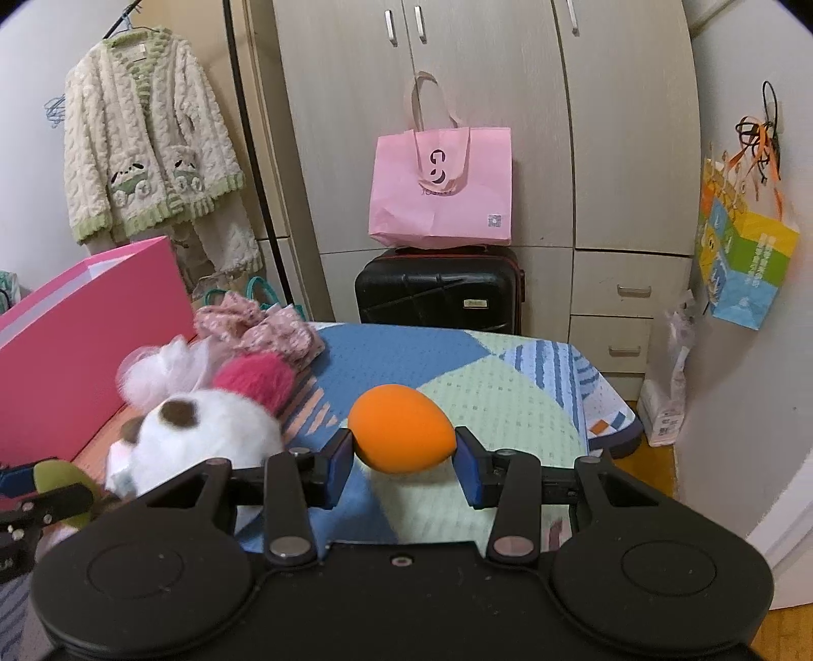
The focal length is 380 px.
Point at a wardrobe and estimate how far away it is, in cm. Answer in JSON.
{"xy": [591, 83], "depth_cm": 61.7}
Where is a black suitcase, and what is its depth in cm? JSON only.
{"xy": [472, 288], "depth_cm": 74.9}
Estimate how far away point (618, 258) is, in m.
0.829
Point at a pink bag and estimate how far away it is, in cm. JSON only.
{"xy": [441, 184], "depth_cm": 75.4}
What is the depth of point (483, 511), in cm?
16.4
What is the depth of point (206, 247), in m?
1.148
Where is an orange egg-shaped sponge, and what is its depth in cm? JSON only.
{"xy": [402, 432], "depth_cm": 13.7}
